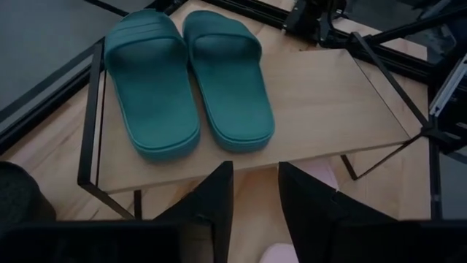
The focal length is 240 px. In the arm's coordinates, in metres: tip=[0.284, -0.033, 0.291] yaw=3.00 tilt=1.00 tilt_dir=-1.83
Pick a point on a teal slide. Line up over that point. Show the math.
Teal slide: at (144, 53)
Where the gripper would land: below the image
Gap right in the image ~ -0.110 m
Gap up in the image ~ 0.212 m
Image right, in the arm's axes = (cos(yaw), sin(yaw)) = (cos(3.00), sin(3.00)) = (-0.990, 0.141)
Image up, in the arm's axes = (-sin(yaw), cos(yaw)) = (-0.141, -0.990)
Move = gap right * image right + gap up * image up = -0.110 * (-0.990, 0.141) + 0.212 * (-0.141, -0.990) = (0.079, -0.225) m
New position = tip + move = (0.284, -0.033) + (0.079, -0.225) = (0.363, -0.258) m
Distance to move = sqrt(0.079**2 + (-0.225)**2) = 0.238 m
Already lined up (within 0.02 m)? 0.238 >= 0.02, so no
